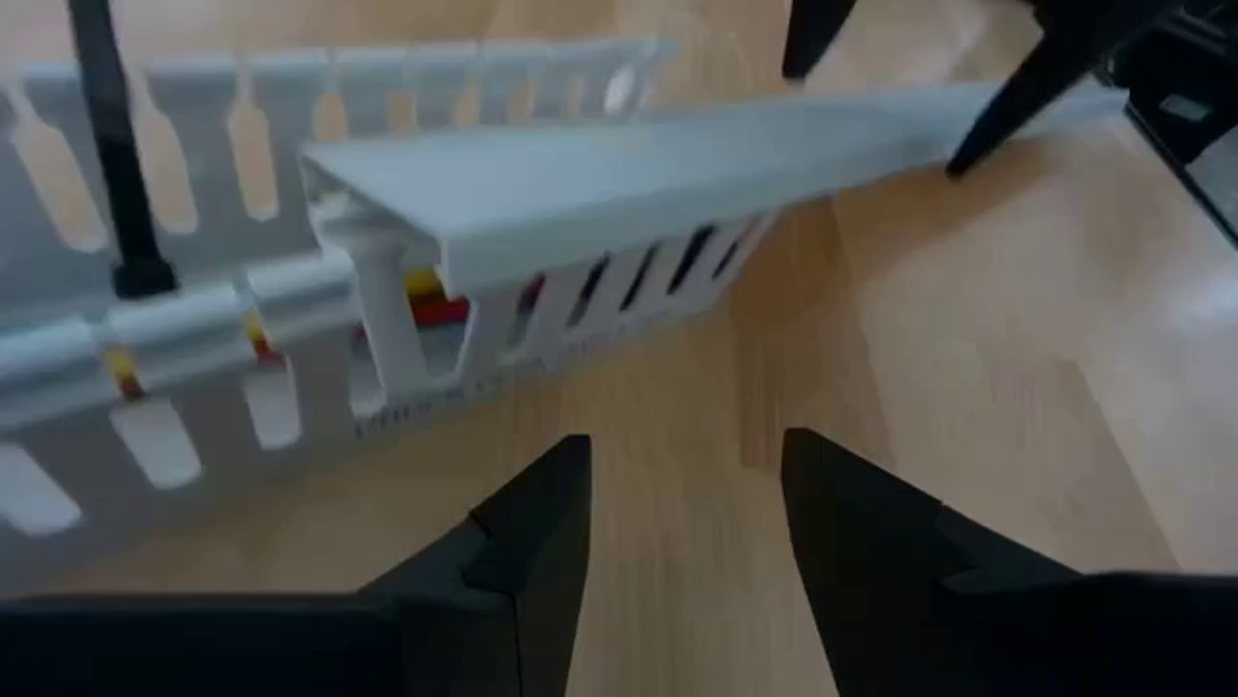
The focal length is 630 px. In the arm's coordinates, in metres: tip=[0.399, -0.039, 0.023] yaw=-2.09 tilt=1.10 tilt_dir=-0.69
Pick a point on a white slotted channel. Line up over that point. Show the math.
White slotted channel: at (231, 332)
Going straight down, the gripper lands at: (640, 519)
Offset right in the picture: about -0.067 m
Offset up in the picture: about -0.006 m, after correcting for the viewing angle (in raw pixels, the point is above the landing spot)
Picture right, in the arm's axes = (cos(yaw), sin(yaw)) = (cos(-2.09), sin(-2.09)) = (-0.496, -0.868)
Picture up, in the arm's axes = (-sin(yaw), cos(yaw)) = (0.868, -0.496)
Move = offset right * picture right + offset up * picture up = -0.067 * (-0.496, -0.868) + (-0.006) * (0.868, -0.496) = (0.028, 0.061) m
Goal = tip + move = (0.399, -0.039) + (0.028, 0.061) = (0.427, 0.022) m
Distance to move = sqrt(0.028^2 + 0.061^2) = 0.067 m
Lined up before the move (within 0.02 m)? 0.067 >= 0.02, so no
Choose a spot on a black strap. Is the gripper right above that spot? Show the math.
Black strap: at (117, 175)
Going straight down, the gripper lands at: (640, 519)
Offset right in the picture: about -0.092 m
Offset up in the picture: about 0.019 m
Picture right, in the arm's axes = (cos(yaw), sin(yaw)) = (cos(-2.09), sin(-2.09)) = (-0.496, -0.868)
Picture up, in the arm's axes = (-sin(yaw), cos(yaw)) = (0.868, -0.496)
Move = offset right * picture right + offset up * picture up = -0.092 * (-0.496, -0.868) + 0.019 * (0.868, -0.496) = (0.062, 0.070) m
Goal = tip + move = (0.399, -0.039) + (0.062, 0.070) = (0.461, 0.031) m
Distance to move = sqrt(0.062^2 + 0.070^2) = 0.094 m
Lined up (within 0.02 m)? 0.094 >= 0.02, so no
